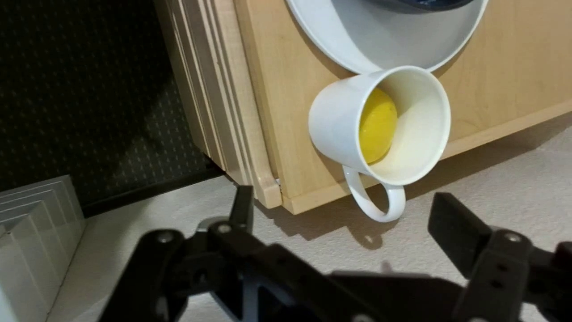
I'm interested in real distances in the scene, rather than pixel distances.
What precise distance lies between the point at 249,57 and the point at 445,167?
0.494m

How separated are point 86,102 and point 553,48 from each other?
99.3cm

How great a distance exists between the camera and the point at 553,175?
0.529 meters

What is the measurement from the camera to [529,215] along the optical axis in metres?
0.440

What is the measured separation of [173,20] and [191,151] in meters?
0.457

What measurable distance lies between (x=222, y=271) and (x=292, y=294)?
0.143ft

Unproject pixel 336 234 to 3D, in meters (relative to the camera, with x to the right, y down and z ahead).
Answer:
(0.079, 0.111, 0.507)

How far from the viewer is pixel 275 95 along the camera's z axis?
315mm

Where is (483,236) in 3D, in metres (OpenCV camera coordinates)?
(0.074, 0.028, 0.123)

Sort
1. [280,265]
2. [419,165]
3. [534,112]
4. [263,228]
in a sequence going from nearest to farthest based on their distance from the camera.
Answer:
1. [280,265]
2. [419,165]
3. [534,112]
4. [263,228]

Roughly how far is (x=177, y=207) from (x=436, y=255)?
1.934 ft

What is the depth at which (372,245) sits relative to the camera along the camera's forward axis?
461 mm

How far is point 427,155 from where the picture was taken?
0.890ft

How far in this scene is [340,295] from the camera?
0.076 m

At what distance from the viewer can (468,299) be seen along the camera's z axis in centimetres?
7.7

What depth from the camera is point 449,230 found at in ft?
0.469

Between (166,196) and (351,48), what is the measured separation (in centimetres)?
71.2

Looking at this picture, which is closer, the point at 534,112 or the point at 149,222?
the point at 534,112

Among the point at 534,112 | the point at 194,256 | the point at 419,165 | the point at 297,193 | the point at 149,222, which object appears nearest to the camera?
the point at 194,256

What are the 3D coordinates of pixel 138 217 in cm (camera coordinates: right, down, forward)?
(-35.0, 13.1, 78.0)

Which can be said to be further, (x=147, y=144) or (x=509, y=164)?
(x=147, y=144)

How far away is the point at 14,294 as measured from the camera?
1.265ft
